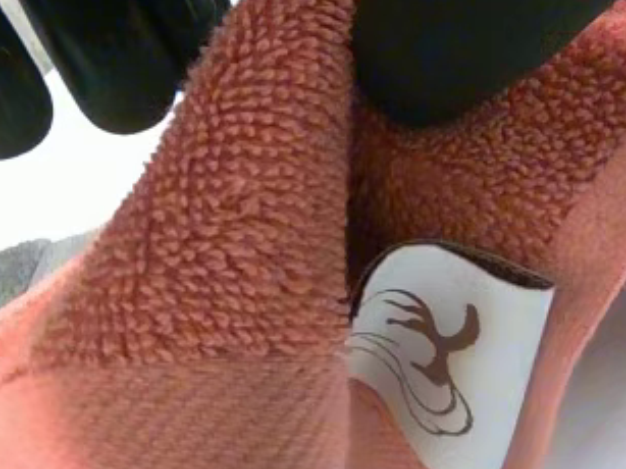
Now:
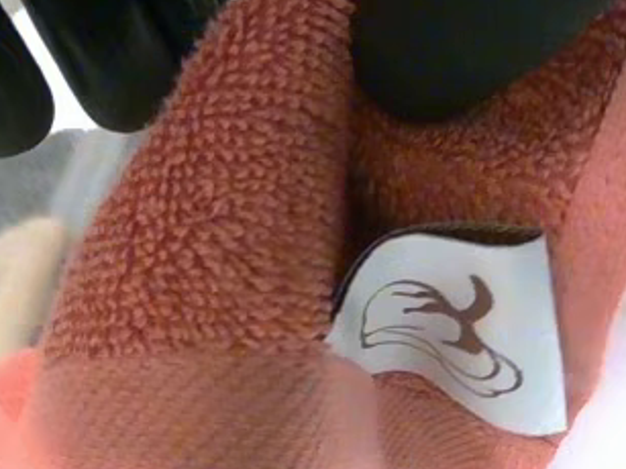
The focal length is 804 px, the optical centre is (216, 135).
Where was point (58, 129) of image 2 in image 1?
[25, 241]
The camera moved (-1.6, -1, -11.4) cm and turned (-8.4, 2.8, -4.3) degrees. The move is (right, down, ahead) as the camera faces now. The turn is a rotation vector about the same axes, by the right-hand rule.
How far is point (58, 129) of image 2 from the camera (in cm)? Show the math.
Same point in image 1: (25, 241)
Lens distortion: small
Corrected for the turn = (25, 241) rotated by (8.4, -2.8, 4.3) degrees = (-19, 107)
Parallax in x = -19 − 58 = -77 px
Pixels from centre = -19 − 216 = -235 px
Depth = (focal length × move right − pixels from centre × move ahead) ÷ parallax = (804 × (-1.6) − (-235) × (-11.4)) ÷ (-77) = (-1286.4 − 2679) ÷ (-77) = -3965.4 ÷ (-77) = 51.5 cm
